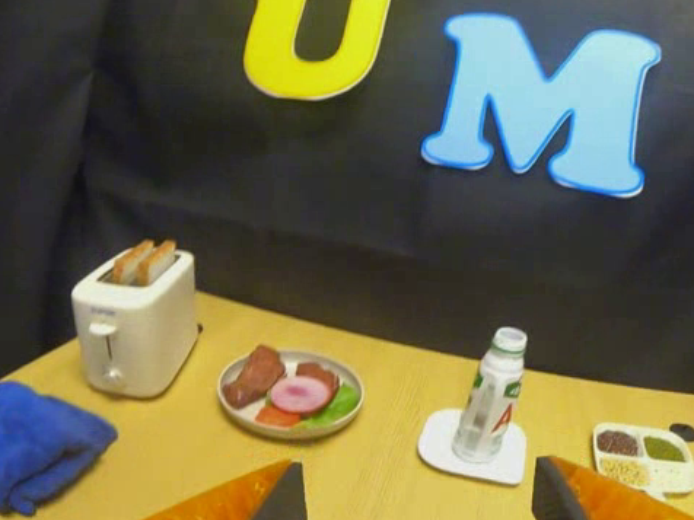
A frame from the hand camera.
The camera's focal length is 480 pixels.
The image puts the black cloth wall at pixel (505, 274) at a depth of seven hundred forty-seven millimetres.
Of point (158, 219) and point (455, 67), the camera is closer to point (455, 67).
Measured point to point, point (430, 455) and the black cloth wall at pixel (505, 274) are three hundred sixty-one millimetres apart.
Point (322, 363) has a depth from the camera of seven hundred thirty-four millimetres.
